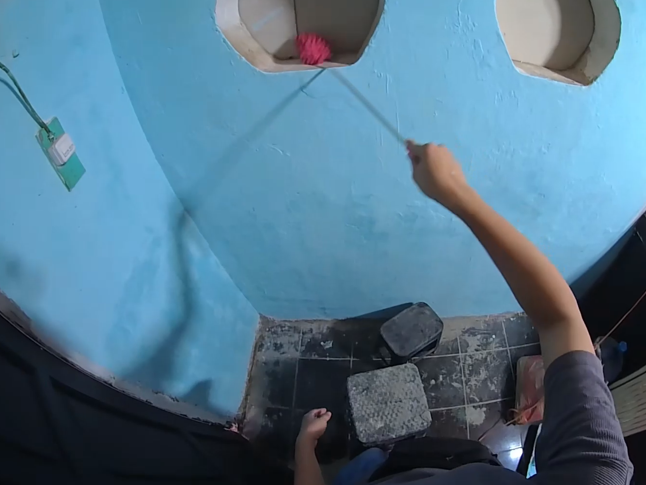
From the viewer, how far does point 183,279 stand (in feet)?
3.429

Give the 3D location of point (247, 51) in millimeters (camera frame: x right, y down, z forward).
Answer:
(-213, -498, 654)

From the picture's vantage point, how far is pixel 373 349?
5.017ft

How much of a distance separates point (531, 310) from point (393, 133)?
58.9 centimetres

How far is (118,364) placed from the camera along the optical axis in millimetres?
649

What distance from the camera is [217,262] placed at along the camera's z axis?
4.256 ft

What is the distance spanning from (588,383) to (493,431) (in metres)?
1.338

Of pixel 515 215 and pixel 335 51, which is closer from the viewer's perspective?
pixel 335 51

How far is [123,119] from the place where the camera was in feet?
2.322

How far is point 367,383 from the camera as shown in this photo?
38.79 inches

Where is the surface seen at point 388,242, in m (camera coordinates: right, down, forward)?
(0.246, -0.001, 1.115)

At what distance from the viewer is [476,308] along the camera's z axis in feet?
4.758

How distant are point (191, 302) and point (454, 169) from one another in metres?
1.057

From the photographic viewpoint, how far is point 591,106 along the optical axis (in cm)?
52.1

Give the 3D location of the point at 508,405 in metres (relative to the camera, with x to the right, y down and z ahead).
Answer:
(0.926, 0.863, 1.148)

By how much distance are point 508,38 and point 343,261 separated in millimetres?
1023

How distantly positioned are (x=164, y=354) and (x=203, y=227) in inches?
20.69

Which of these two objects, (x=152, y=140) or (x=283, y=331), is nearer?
(x=152, y=140)

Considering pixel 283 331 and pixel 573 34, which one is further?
pixel 283 331

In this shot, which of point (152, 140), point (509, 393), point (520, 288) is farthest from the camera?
point (509, 393)

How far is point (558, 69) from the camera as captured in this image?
1.916ft

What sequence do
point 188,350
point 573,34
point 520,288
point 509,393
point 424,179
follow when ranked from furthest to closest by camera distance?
point 509,393 → point 188,350 → point 573,34 → point 424,179 → point 520,288

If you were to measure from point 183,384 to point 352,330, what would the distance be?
0.974 m
